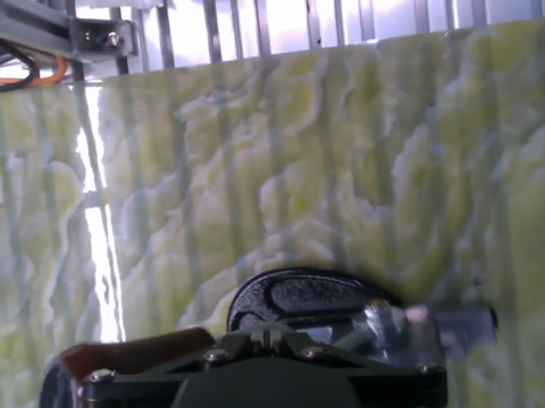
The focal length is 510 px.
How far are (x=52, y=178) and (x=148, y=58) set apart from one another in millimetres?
132

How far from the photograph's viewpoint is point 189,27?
40.9 cm

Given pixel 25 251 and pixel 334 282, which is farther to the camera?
pixel 25 251

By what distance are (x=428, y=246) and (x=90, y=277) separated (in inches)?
11.05

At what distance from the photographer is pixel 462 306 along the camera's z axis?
0.387m

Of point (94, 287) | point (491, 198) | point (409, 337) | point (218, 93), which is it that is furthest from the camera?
point (94, 287)

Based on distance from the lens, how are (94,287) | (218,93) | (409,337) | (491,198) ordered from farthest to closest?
(94,287), (218,93), (491,198), (409,337)

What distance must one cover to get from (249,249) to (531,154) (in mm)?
222

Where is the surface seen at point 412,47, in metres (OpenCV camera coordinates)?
(0.104, -0.116, 0.379)

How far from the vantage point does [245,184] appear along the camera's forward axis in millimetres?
410

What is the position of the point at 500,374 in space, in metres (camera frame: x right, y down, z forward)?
(0.170, 0.127, 0.386)

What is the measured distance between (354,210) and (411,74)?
11.0 cm

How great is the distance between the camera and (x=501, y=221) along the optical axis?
1.238 feet

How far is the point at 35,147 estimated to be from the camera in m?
0.441

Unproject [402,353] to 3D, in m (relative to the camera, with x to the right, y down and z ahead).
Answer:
(0.088, 0.101, 0.348)

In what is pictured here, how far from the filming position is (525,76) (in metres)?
0.367

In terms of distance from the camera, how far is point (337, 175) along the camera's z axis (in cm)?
39.6

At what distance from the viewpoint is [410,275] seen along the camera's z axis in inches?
15.44

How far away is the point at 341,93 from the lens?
39.1 centimetres

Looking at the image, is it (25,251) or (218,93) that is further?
(25,251)

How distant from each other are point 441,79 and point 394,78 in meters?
0.033

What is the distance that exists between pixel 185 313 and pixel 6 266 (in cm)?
16.8

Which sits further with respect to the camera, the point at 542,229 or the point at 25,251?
the point at 25,251
